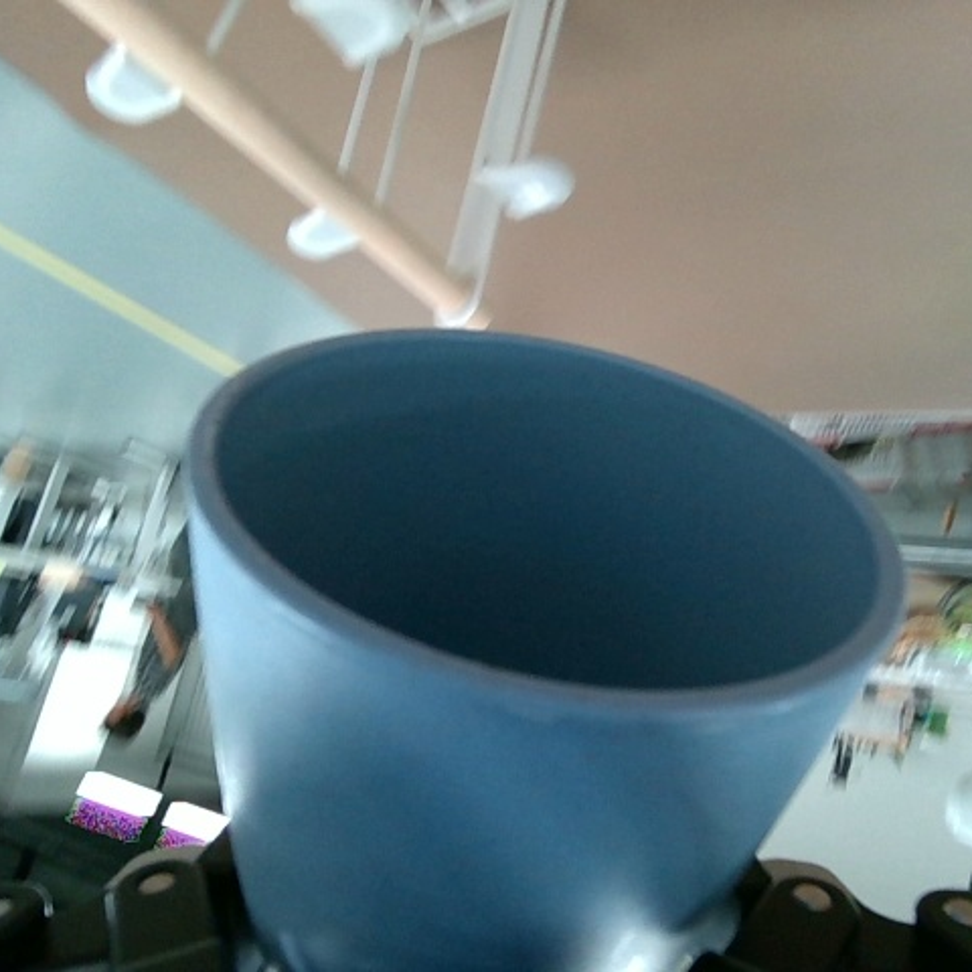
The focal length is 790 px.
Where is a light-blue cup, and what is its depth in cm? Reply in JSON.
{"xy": [545, 612], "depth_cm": 13.6}
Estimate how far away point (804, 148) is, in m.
0.41
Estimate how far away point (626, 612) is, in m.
0.13
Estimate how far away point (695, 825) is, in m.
0.07
